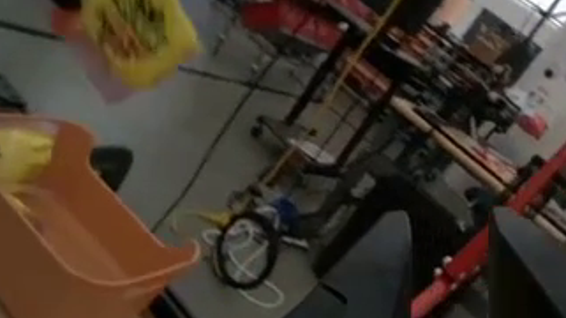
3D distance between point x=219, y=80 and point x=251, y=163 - 114 centimetres.
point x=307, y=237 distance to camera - 287 centimetres.
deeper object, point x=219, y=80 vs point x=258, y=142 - Point x=219, y=80.
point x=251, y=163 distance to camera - 328 centimetres.
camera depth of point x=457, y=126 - 306 centimetres.
